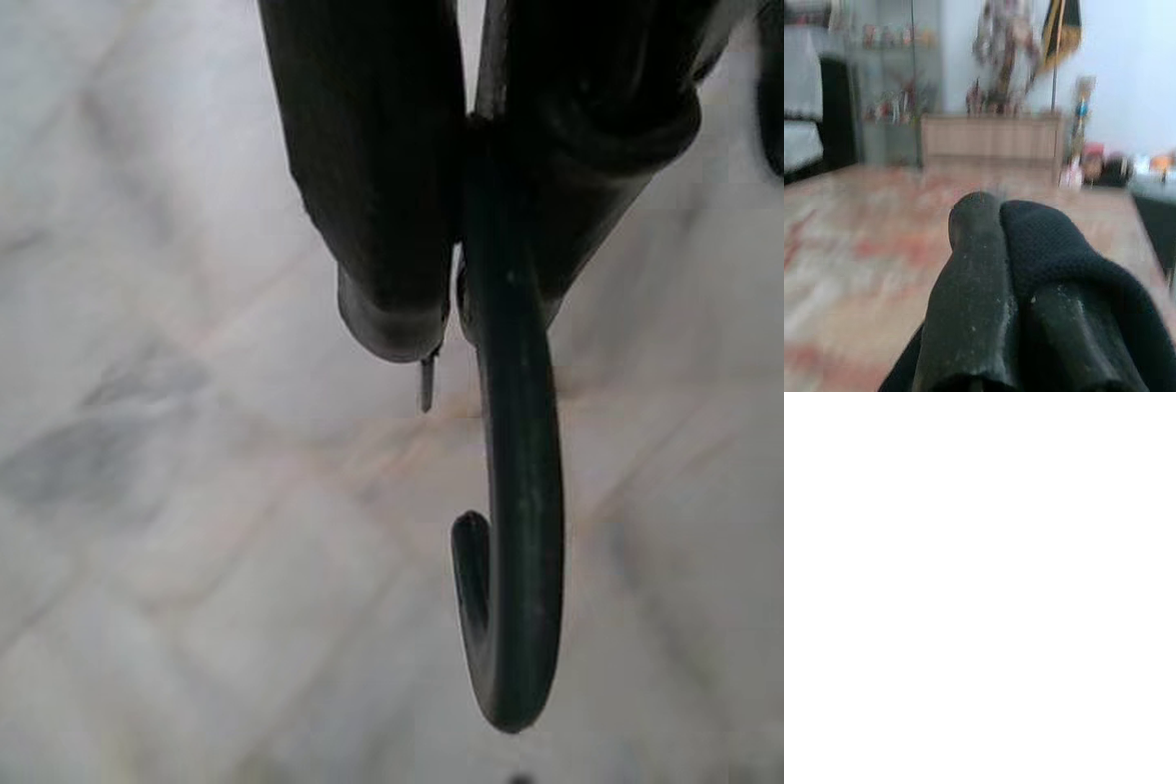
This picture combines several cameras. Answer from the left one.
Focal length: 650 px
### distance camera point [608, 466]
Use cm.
I'd estimate 65.4 cm.

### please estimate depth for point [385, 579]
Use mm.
686 mm or so.

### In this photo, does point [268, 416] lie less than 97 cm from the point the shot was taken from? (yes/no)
Yes

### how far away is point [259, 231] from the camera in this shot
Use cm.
I'd say 64.7 cm.

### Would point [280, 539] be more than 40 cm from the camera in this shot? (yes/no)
Yes

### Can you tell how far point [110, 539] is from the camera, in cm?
Around 70.5 cm.

